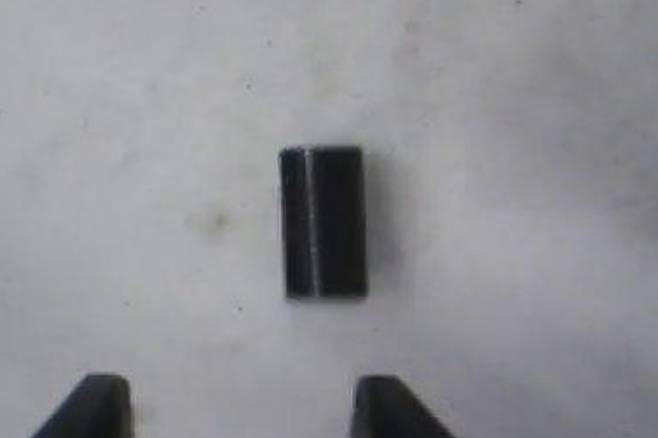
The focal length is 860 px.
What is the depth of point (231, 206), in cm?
20.4
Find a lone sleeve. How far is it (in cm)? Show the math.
Location: (320, 220)
Endpoints: (321, 147), (325, 297)
Size in pixels = √((325 − 321)² + (297 − 147)²) = 150 px
True size ≈ 3.2 cm
Depth = focal length × true size / size in pixels = 860 × 3.2 / 150 = 18.3 cm
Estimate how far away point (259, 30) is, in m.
0.197
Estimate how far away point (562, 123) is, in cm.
18.2
